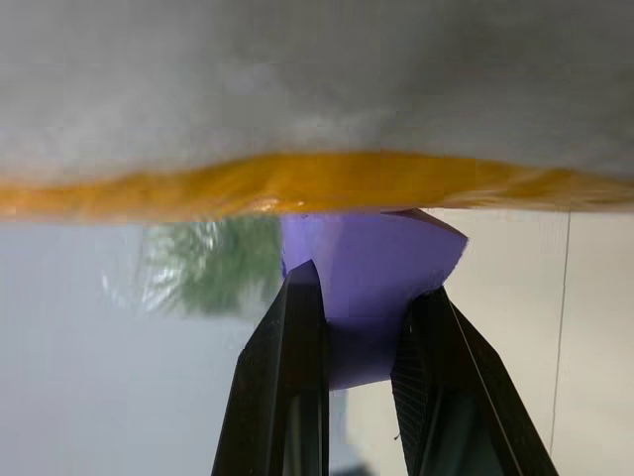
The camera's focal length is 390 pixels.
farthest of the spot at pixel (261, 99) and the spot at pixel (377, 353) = The spot at pixel (377, 353).
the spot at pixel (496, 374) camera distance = 6.5 centimeters.
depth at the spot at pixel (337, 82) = 5.2 centimeters.
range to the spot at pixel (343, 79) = 5.2 centimeters.
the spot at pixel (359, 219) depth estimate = 6.0 centimeters.
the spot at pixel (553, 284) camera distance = 31.0 centimeters.
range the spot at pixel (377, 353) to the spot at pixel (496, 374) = 2.3 centimeters.
